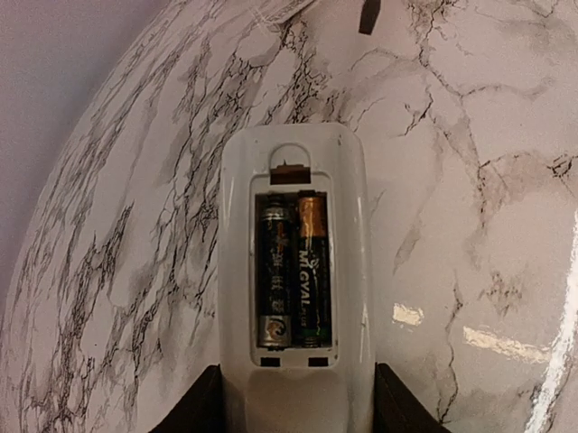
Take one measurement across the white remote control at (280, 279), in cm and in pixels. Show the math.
Real size ≈ 4.4 cm
Opposite edges: (219, 281), (369, 277)
Size in pixels = √((369 - 219)² + (281 - 277)²) = 150 px
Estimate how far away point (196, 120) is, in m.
0.211
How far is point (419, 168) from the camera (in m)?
0.122
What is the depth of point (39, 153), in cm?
37.8
